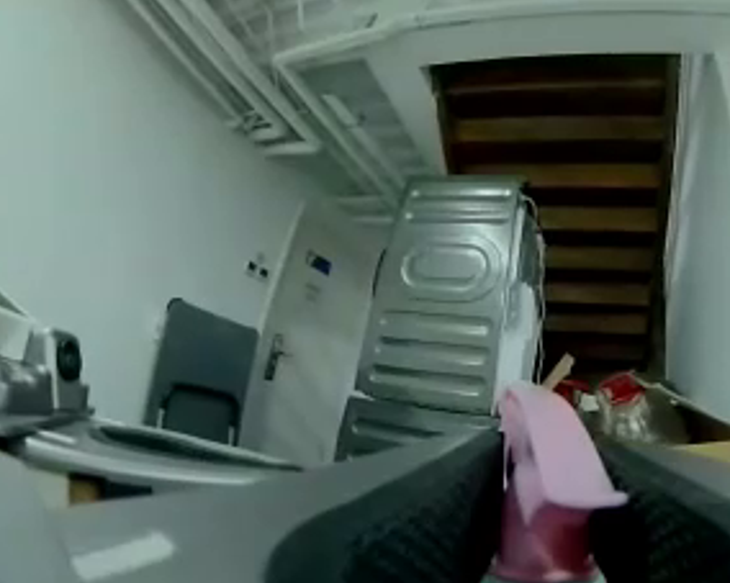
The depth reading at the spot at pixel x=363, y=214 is 3.48 meters.
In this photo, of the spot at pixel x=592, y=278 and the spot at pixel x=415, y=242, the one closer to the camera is the spot at pixel x=415, y=242.
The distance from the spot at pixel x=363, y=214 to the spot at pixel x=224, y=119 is 1.41 meters.
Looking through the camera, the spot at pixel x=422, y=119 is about 2.05 meters away.
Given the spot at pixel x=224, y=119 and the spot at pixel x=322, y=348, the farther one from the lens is the spot at pixel x=322, y=348.
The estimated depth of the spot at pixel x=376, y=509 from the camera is 0.07 meters.
